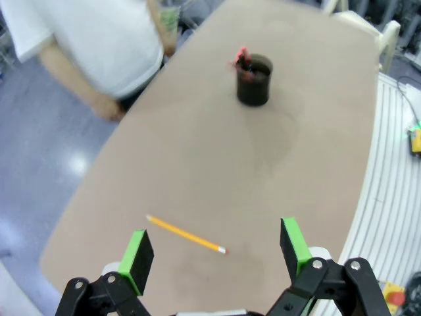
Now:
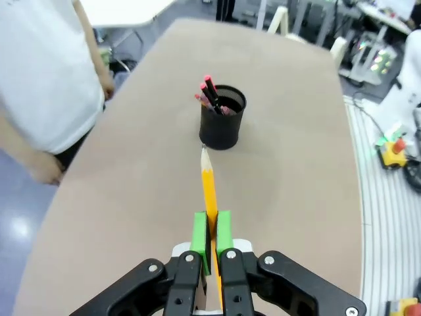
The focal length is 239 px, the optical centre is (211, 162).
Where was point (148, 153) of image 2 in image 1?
[193, 103]
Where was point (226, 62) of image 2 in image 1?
[273, 33]
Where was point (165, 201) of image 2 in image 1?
[199, 141]
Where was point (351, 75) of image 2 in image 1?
[416, 60]
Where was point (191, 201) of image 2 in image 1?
[219, 144]
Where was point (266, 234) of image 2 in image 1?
[272, 180]
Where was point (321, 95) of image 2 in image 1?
[356, 73]
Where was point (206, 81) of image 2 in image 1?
[243, 50]
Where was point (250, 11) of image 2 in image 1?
out of view
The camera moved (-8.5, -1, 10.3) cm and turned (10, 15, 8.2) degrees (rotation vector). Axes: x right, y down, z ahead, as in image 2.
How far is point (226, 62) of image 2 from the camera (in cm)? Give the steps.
Match in image 1: (273, 33)
Lens distortion: too large to triangulate
Depth ≈ 64.7 cm
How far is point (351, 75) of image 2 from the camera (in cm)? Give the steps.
Match in image 1: (416, 60)
Lens distortion: too large to triangulate
Depth ≈ 222.1 cm
